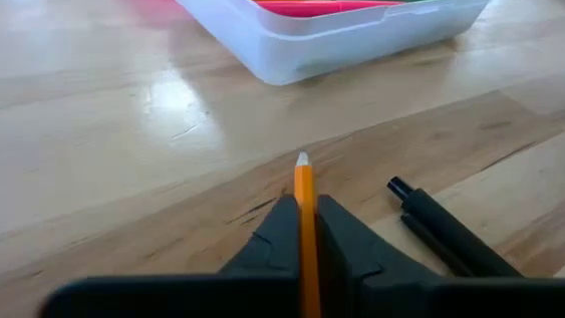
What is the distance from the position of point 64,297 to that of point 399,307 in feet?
0.13

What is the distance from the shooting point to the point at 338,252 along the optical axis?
7.0 centimetres

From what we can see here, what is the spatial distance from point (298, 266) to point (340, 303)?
0.01m

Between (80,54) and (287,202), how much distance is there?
21.8 centimetres

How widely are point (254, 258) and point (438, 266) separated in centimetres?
12.0

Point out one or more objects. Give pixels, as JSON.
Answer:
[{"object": "orange pencil", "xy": [305, 229]}]

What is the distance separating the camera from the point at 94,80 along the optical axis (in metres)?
0.21

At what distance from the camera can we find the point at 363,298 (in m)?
0.06

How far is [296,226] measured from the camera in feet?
0.26

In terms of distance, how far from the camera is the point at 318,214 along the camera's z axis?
3.53 inches

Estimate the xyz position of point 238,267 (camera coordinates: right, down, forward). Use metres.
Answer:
(-0.008, 0.021, 0.062)

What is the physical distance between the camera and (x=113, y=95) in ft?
0.68

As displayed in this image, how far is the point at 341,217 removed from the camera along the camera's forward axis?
0.285 feet

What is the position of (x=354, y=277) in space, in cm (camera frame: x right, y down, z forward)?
(1.3, 2.2, 6.0)

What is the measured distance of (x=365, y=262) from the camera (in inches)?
2.50
